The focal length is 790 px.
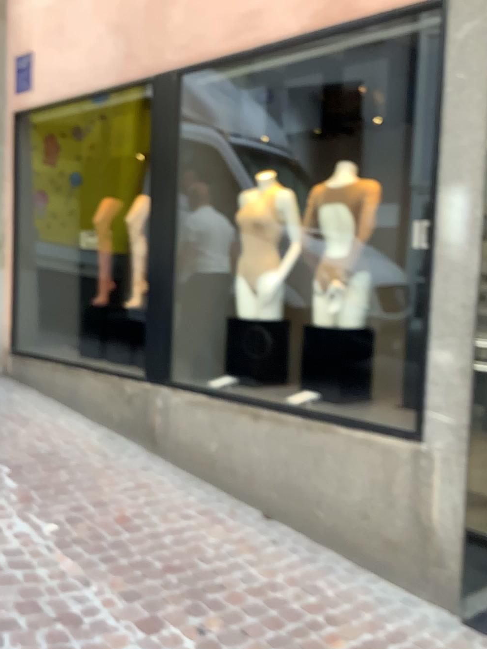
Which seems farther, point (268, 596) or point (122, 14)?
point (122, 14)

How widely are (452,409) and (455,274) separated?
56cm

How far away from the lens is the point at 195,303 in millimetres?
4832

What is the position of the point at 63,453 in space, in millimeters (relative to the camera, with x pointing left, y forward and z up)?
(1040, 4555, -748)

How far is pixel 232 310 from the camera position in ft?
15.8

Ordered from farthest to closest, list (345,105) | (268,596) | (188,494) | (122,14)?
(122,14)
(345,105)
(188,494)
(268,596)

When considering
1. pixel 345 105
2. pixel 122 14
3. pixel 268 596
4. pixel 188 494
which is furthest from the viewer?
pixel 122 14

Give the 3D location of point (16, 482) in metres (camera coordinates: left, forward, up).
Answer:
(1.16, 4.02, -0.81)

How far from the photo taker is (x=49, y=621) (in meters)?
2.78

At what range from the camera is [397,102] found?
4365 mm

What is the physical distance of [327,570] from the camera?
3.46 m

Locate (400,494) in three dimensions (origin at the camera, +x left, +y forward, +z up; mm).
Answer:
(-678, 3408, -731)

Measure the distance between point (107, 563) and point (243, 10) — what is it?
2.79 m

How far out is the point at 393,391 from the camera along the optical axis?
4.46 metres

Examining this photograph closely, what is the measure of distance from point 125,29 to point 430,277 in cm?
268

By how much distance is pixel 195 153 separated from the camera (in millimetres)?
4734

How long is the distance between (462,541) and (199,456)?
146cm

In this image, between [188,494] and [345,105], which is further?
[345,105]

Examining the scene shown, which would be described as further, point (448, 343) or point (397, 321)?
point (397, 321)

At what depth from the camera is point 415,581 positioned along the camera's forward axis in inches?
131

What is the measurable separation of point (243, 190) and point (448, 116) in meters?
1.74

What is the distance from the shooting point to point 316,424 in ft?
12.5

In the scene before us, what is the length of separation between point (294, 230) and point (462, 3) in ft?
5.89
